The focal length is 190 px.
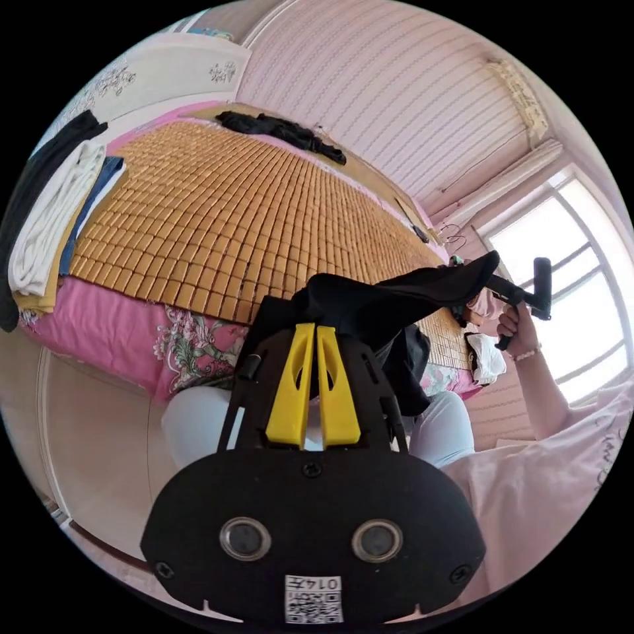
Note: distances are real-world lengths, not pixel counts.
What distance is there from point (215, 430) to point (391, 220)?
1265 mm

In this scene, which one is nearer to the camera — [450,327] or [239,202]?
[239,202]

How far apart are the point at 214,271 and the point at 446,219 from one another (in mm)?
2778

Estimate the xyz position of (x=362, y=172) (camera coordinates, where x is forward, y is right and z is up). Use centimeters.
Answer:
(122.7, 34.9, 124.8)

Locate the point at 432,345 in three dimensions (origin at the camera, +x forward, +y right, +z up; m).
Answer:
(0.680, 0.454, -0.088)

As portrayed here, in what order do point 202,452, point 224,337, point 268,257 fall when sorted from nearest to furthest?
1. point 202,452
2. point 224,337
3. point 268,257

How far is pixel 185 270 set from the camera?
299 mm

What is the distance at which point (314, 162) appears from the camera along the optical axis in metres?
0.83

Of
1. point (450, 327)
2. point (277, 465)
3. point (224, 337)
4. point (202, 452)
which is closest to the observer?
point (277, 465)

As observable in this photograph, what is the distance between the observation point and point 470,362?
2.848 ft

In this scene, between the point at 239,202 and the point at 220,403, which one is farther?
the point at 239,202

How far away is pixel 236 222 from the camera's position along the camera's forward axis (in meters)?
0.40

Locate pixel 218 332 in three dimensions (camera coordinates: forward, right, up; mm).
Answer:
(306, -182, -16)

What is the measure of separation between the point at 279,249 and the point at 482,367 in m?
1.17

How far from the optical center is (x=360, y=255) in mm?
644

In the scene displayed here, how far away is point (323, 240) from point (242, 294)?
1.092 feet

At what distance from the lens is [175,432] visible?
0.692ft

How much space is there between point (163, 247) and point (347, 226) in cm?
62.6

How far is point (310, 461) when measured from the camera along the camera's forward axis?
0.05m

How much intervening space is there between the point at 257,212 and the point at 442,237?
190.9 centimetres

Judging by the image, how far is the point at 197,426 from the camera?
229 millimetres

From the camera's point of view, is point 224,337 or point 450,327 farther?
point 450,327

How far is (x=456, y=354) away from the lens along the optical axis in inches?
31.85
